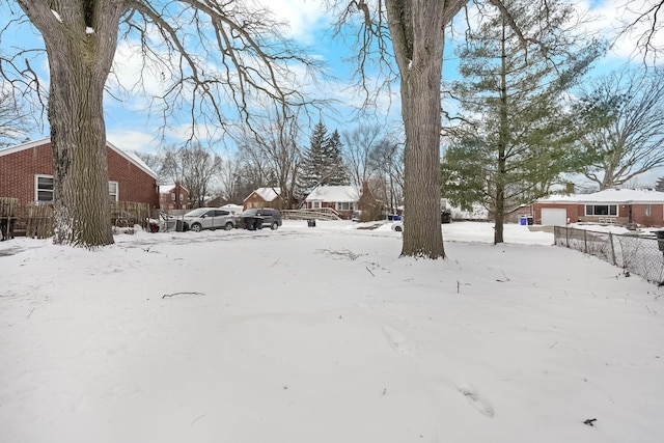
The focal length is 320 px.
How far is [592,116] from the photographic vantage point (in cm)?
1072

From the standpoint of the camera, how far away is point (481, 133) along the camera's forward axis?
12.1m

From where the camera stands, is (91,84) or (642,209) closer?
(91,84)

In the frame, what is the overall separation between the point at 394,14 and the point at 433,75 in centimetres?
174

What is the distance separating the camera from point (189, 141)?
1080 cm

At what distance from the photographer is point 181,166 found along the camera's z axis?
161 feet

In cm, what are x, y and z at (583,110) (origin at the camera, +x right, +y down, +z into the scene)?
(850, -375, 1098)

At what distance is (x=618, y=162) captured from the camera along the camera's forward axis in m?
26.4

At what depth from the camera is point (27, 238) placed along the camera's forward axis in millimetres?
10891

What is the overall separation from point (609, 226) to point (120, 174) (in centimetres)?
3611

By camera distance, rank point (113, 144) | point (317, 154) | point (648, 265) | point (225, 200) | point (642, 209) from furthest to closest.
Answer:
1. point (225, 200)
2. point (317, 154)
3. point (642, 209)
4. point (113, 144)
5. point (648, 265)

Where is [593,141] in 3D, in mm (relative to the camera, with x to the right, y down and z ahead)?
(8887, -2710, 11023)

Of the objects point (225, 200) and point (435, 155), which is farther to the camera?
point (225, 200)

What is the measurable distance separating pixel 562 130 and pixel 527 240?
8851mm

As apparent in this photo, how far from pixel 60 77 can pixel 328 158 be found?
48.4 meters

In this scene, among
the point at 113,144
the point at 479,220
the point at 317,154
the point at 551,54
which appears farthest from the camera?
the point at 317,154

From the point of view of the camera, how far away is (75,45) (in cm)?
598

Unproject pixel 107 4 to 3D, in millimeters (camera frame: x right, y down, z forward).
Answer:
(-4312, -4163, 6238)

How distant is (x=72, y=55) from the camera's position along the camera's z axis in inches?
237

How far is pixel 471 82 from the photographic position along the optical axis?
12445 mm

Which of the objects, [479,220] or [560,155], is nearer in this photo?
[560,155]

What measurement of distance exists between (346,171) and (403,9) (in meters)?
46.0

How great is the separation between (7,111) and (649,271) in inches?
1152
